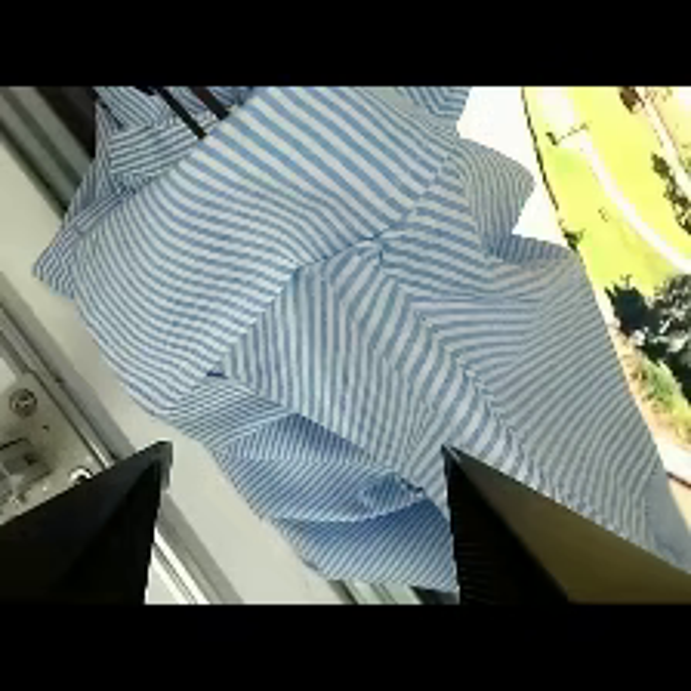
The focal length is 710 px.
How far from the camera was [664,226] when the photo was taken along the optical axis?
41.8cm

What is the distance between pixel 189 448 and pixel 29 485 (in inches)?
5.13

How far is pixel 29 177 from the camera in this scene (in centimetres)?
52.6

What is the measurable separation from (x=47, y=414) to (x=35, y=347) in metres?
0.054

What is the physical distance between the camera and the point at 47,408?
534 millimetres

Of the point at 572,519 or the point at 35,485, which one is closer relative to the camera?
the point at 572,519

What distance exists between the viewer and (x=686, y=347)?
423 millimetres

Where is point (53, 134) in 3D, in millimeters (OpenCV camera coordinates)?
(-179, -182, 516)

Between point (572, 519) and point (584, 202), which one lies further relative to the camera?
point (584, 202)

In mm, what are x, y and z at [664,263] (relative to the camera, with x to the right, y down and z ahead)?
(216, -71, 421)

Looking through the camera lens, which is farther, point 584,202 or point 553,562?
point 584,202

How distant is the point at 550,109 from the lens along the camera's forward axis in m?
0.427

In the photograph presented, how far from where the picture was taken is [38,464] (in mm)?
539

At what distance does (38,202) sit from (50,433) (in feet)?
0.569

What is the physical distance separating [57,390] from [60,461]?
2.15 inches

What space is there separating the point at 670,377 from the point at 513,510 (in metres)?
0.360

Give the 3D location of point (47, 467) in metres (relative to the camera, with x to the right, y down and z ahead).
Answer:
(-0.193, 0.064, 0.542)

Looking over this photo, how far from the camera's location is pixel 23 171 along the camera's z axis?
526mm

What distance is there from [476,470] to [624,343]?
33.4cm

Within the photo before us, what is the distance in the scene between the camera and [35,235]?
0.531 m

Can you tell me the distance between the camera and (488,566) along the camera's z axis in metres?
0.126
